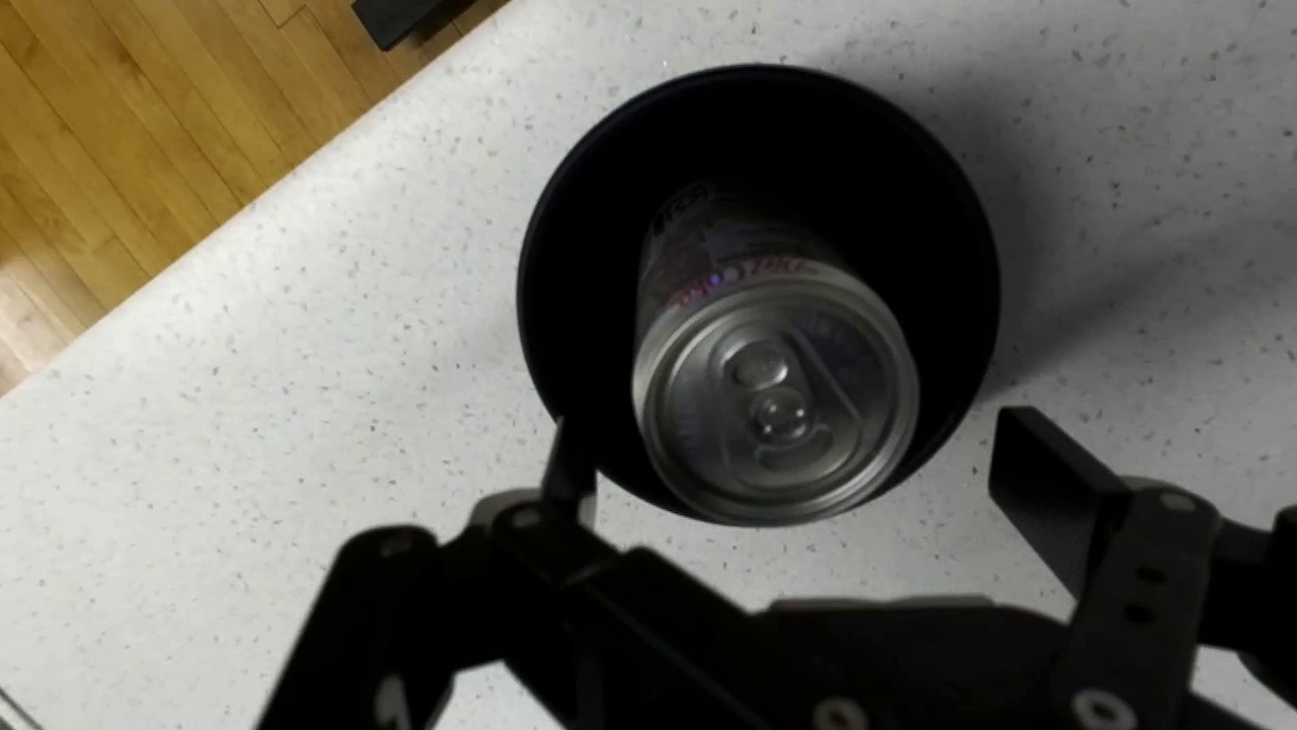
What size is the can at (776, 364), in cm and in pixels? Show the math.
Real size ≈ 6.7 cm
Edges: (767, 524), (786, 215)
Size in the image = √((786 − 767)² + (524 − 215)²) = 310 px
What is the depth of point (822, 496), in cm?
14.9
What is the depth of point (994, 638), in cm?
9.1
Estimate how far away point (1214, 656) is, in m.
0.262
